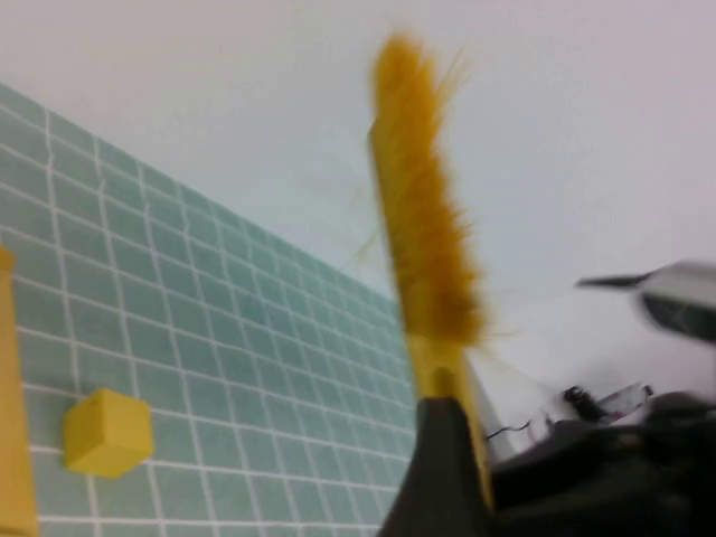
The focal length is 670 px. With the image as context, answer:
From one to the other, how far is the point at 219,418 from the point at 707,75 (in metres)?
0.76

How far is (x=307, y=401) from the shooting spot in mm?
694

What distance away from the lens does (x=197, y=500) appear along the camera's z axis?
0.49 metres

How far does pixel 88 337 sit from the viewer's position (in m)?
0.48

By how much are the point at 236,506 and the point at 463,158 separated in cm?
52.0

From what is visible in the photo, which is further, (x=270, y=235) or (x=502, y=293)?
(x=502, y=293)

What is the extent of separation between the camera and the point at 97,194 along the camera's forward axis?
1.946ft

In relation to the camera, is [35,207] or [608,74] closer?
[35,207]

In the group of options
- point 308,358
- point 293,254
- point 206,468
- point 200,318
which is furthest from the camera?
point 293,254

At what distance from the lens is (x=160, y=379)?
52.1 centimetres

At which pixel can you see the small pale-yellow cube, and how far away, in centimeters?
[106, 430], 39.6 centimeters

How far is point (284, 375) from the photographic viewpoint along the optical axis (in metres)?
0.68

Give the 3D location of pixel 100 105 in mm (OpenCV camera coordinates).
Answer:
(-233, -158, 622)

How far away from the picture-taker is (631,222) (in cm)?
110.5

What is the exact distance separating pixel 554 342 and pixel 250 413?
3.120 feet

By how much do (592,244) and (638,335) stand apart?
0.51m

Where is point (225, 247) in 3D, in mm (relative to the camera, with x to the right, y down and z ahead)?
(-139, -33, 728)

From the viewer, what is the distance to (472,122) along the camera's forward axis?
31.87 inches
